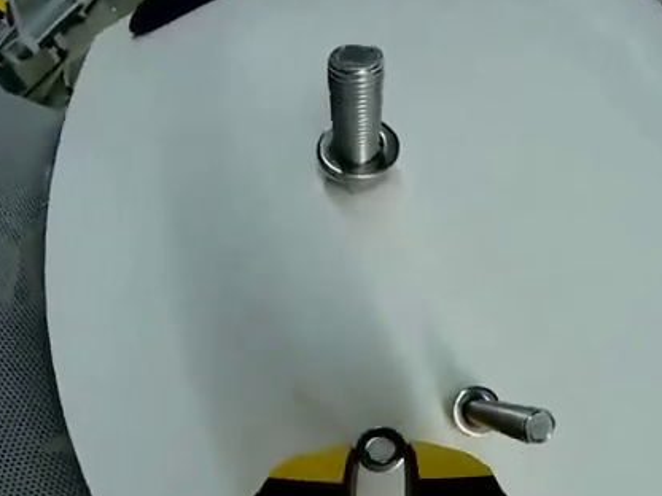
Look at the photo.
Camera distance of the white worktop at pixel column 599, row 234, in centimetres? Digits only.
13.8
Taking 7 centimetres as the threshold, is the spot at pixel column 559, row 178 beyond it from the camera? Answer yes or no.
Yes
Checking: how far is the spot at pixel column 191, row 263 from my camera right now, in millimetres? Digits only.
151
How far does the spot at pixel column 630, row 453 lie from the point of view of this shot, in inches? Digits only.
3.6
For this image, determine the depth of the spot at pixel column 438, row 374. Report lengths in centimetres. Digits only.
12.2
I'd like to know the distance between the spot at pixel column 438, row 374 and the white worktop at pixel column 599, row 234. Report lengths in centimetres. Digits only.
11.8
